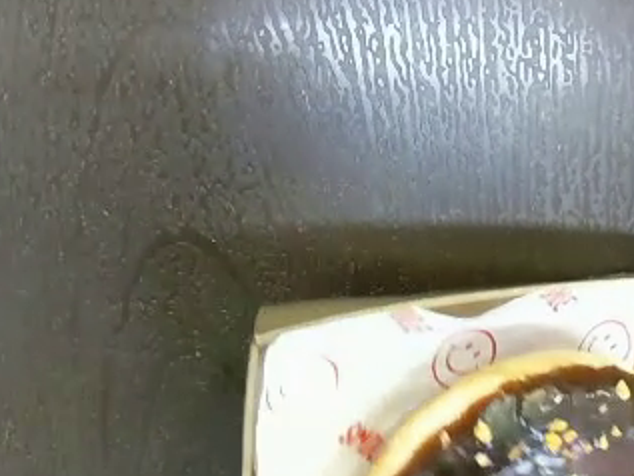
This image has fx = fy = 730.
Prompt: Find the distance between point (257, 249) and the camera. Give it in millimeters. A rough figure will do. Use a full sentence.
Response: From the viewpoint of this photo, point (257, 249) is 180 millimeters away.

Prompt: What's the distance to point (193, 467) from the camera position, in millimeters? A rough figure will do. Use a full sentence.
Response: In this image, the depth of point (193, 467) is roughly 197 millimeters.

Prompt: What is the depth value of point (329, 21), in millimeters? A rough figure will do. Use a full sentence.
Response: Looking through the camera, point (329, 21) is about 164 millimeters away.

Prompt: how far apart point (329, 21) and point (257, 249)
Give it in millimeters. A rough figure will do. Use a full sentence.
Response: Point (329, 21) and point (257, 249) sit about 58 millimeters from each other.

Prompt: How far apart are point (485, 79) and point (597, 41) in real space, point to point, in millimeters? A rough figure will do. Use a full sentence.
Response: distance from point (485, 79) to point (597, 41) is roughly 32 millimeters

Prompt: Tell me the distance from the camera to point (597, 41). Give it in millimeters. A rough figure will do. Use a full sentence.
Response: Point (597, 41) appears at a camera distance of 171 millimeters.

